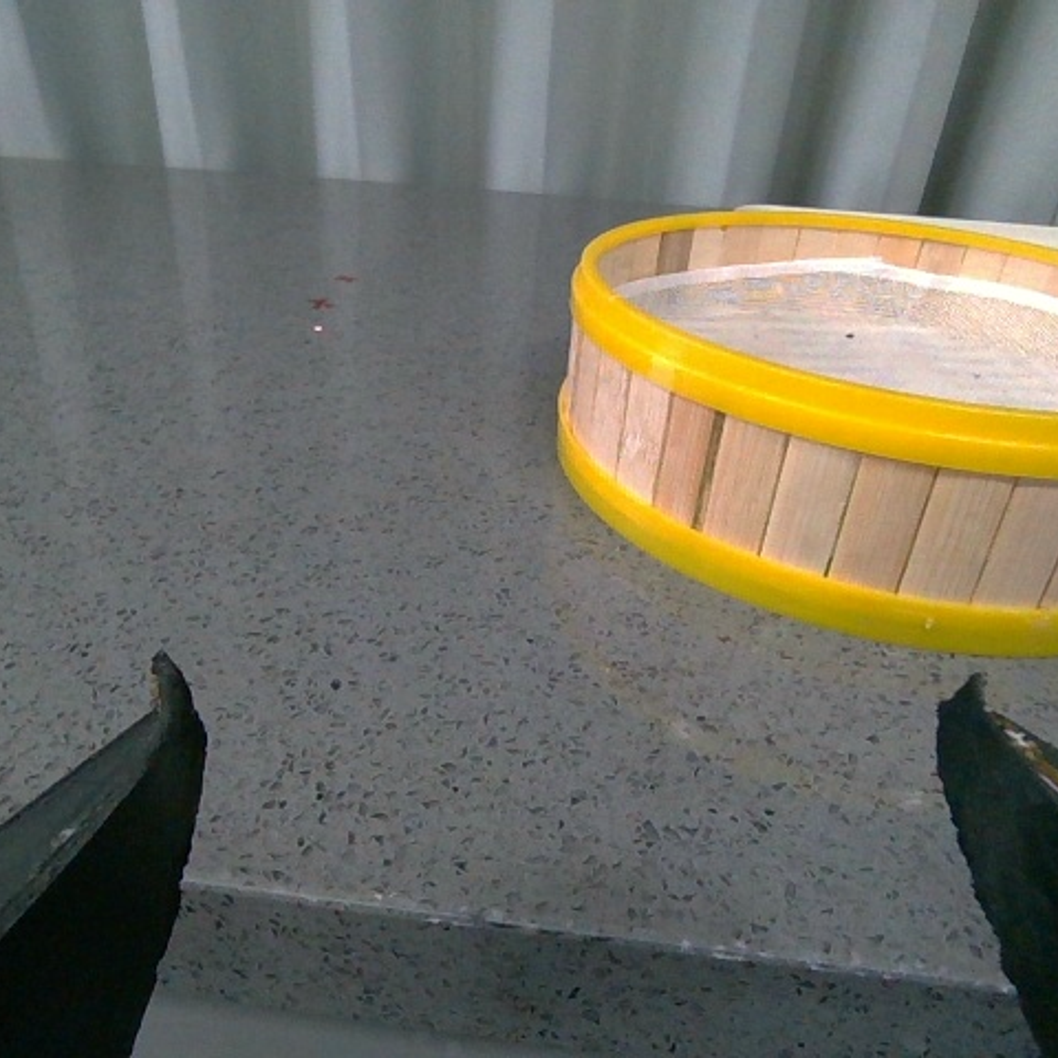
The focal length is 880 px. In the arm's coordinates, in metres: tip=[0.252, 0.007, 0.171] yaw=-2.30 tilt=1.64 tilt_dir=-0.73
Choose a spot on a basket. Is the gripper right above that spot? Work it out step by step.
Basket: at (893, 430)
Going straight down, the gripper lands: below the image
Offset right in the image ≈ 0.086 m
Offset up in the image ≈ 0.112 m
Image right, in the arm's axes = (cos(yaw), sin(yaw)) = (cos(-2.30), sin(-2.30)) = (-0.666, -0.746)
Image up, in the arm's axes = (-sin(yaw), cos(yaw)) = (0.746, -0.666)
Move = offset right · image right + offset up · image up = 0.086 · (-0.666, -0.746) + 0.112 · (0.746, -0.666) = (0.026, -0.139) m
Goal = tip + move = (0.252, 0.007) + (0.026, -0.139) = (0.278, -0.132) m
Distance to move = √(0.026² + (-0.139)²) = 0.141 m
Lined up (within 0.02 m)? 0.141 ≥ 0.02, so no
